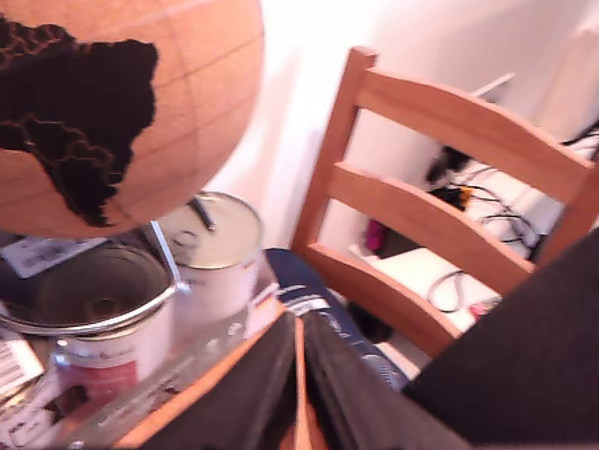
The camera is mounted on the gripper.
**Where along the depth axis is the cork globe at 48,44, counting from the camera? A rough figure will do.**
24 centimetres

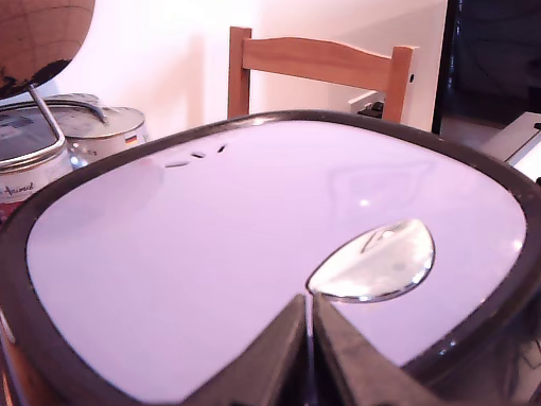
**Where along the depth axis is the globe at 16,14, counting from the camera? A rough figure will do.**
42 centimetres

